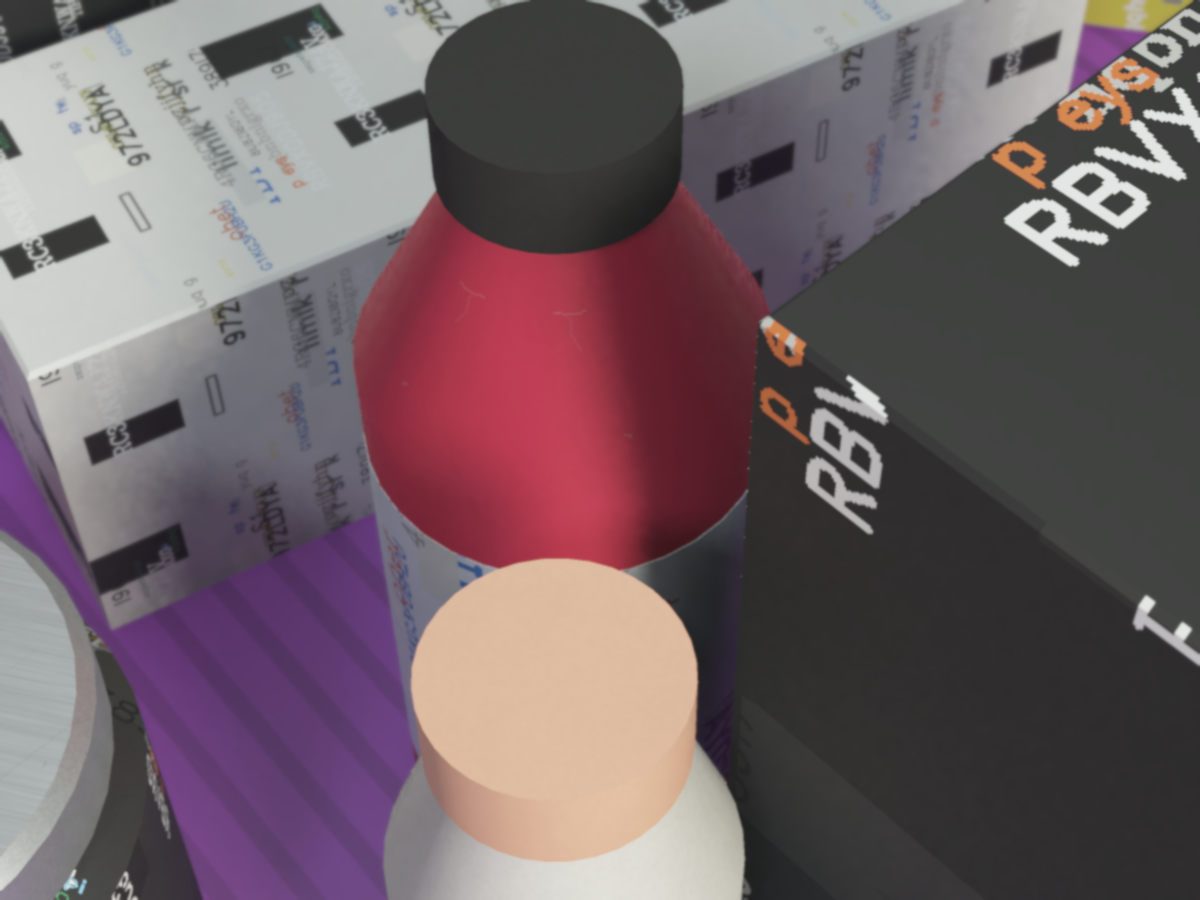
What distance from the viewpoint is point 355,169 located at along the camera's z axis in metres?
0.35

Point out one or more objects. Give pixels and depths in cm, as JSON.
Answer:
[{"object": "bottle", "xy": [562, 340], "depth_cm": 25.9}]

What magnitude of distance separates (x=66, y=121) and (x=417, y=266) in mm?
120

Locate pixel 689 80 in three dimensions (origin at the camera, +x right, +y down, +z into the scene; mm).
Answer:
(15, -62, 367)

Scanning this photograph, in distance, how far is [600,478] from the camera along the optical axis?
26.7 centimetres

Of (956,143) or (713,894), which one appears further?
(956,143)

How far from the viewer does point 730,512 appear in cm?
28.6

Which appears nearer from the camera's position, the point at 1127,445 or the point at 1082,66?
the point at 1127,445

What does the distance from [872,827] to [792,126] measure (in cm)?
16.1

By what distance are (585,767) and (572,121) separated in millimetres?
74

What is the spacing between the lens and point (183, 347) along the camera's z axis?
340 mm

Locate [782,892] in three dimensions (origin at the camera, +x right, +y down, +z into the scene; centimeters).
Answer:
(2.4, 5.8, 28.6)

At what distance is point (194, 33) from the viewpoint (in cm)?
37.6

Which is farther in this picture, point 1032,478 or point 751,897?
point 751,897

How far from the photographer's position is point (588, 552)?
27.5 cm

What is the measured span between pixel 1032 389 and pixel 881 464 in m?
0.02

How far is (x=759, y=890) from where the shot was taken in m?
0.29

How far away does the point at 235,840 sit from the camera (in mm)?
355
